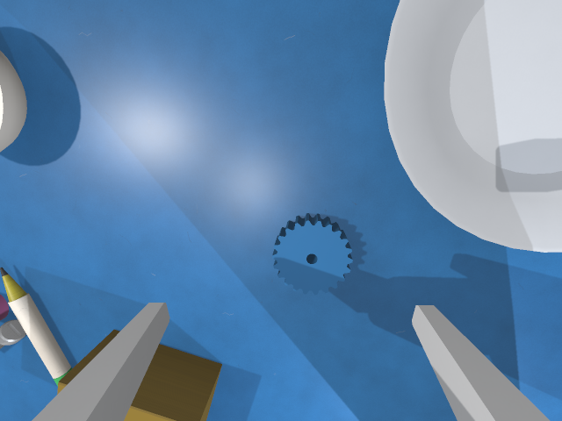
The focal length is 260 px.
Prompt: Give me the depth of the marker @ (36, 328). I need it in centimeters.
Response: It's about 22.1 cm away.

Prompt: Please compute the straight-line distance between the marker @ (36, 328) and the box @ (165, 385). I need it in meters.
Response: Best guess: 0.127 m.

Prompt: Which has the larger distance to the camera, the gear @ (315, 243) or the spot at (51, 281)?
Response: The spot at (51, 281) sits farther back.

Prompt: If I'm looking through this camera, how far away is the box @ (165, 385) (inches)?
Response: It's roughly 7.6 in from the lens.

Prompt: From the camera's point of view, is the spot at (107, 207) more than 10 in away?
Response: No.

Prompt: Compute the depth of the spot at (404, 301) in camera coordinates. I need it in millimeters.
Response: The camera is 194 mm from the spot at (404, 301).

